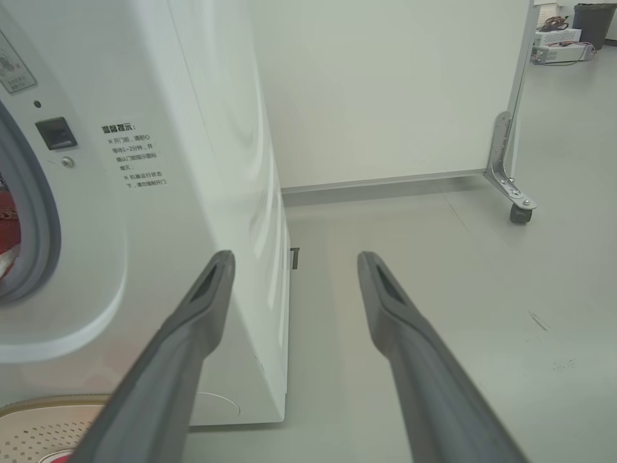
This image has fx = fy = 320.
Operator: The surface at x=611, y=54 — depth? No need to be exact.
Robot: 2764mm
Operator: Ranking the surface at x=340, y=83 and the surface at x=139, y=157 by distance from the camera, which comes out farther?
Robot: the surface at x=340, y=83
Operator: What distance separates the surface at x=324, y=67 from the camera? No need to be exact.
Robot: 800mm
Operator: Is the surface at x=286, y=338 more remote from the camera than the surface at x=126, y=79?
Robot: yes
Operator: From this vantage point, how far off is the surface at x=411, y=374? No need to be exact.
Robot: 68mm
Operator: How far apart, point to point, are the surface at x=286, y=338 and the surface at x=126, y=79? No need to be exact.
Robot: 494mm
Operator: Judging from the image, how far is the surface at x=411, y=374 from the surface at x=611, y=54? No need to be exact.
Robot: 3990mm
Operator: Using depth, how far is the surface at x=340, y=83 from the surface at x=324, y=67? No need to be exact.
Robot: 55mm
